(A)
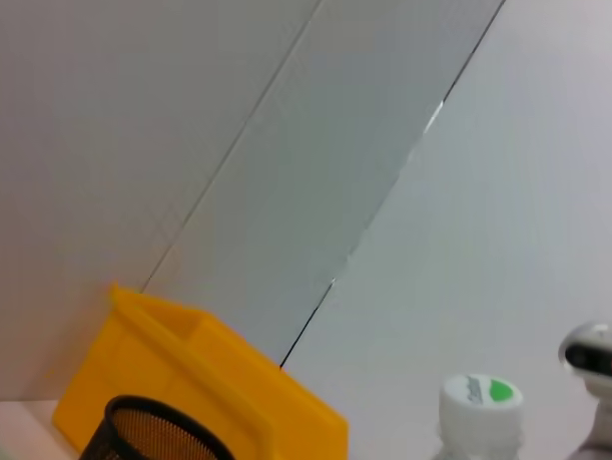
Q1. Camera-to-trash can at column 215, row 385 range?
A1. about 16.9 inches

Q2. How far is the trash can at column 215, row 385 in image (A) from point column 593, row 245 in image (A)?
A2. about 22.9 inches

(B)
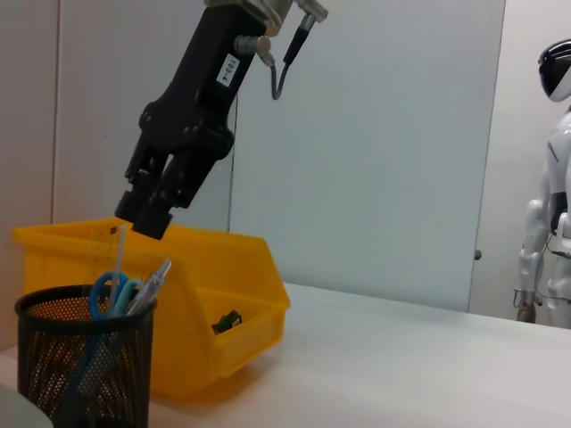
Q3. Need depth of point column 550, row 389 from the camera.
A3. about 20.8 inches

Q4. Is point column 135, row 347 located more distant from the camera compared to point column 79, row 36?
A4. no

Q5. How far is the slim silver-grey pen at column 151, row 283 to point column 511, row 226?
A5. about 88.4 inches

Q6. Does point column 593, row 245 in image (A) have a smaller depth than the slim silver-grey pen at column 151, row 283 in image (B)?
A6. no

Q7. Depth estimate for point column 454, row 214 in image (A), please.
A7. about 34.5 inches

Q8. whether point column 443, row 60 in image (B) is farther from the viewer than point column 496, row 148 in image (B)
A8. no

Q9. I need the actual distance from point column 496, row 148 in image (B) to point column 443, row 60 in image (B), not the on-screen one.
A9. about 66.2 inches

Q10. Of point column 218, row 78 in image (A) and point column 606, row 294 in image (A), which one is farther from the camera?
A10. point column 606, row 294 in image (A)

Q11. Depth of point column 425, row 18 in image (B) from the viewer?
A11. about 31.1 inches

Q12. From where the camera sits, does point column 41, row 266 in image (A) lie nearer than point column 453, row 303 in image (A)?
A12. yes

